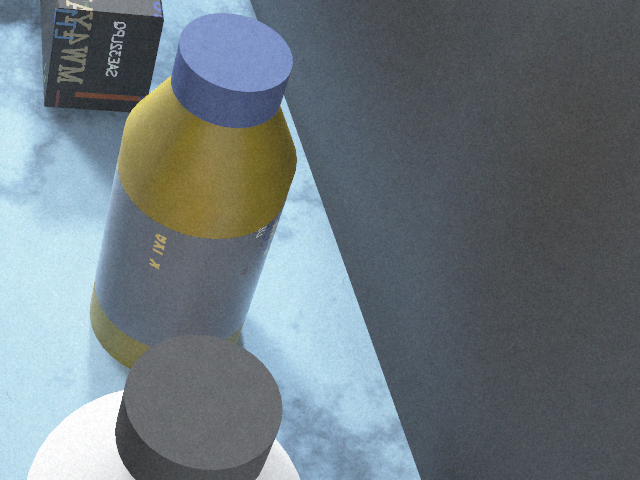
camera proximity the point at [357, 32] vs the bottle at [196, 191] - the bottle at [196, 191]
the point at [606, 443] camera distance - 31 cm
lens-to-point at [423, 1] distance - 39 cm
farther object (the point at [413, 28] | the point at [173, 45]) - the point at [173, 45]
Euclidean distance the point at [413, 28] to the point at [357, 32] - 4 cm
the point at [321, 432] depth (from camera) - 41 cm
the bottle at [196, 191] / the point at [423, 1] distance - 10 cm
